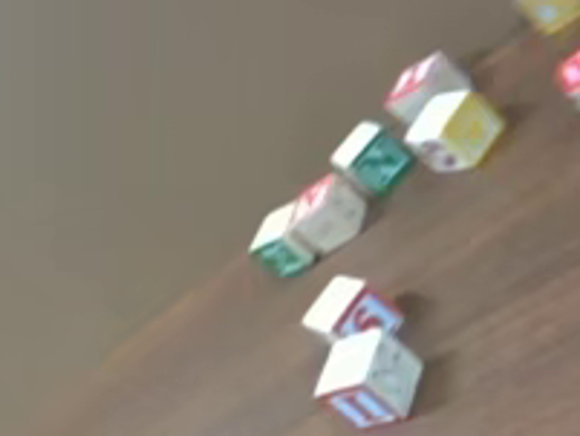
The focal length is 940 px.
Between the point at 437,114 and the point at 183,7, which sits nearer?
the point at 437,114

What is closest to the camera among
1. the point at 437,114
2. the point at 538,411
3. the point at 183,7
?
the point at 538,411

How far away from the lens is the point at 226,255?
0.710 m

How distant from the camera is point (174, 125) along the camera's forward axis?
0.659 metres

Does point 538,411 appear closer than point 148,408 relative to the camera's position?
Yes

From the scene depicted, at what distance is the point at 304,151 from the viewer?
0.661 meters

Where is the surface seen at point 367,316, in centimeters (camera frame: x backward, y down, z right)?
(-46.4, 4.8, 3.5)

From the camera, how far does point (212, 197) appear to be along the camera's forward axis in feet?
2.251

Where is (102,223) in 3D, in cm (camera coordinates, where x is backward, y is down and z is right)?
(-70.5, 0.4, -14.3)

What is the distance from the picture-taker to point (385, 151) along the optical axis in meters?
0.581

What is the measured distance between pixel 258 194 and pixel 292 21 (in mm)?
127

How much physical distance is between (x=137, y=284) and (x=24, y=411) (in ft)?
0.633

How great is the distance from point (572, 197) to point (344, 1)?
22.2 cm

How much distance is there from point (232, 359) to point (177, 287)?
0.152 metres

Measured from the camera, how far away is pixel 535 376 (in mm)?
380

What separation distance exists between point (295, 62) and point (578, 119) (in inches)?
8.01

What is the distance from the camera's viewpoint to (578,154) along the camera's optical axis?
463 mm

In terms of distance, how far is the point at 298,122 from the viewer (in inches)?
25.63

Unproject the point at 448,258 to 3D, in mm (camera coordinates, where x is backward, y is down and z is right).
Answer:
(-485, 21, 75)

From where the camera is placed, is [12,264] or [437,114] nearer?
[437,114]

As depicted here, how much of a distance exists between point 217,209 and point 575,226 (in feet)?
1.035

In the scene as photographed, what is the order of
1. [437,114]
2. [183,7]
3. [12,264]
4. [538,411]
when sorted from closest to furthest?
1. [538,411]
2. [437,114]
3. [183,7]
4. [12,264]

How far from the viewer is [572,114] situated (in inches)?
19.33
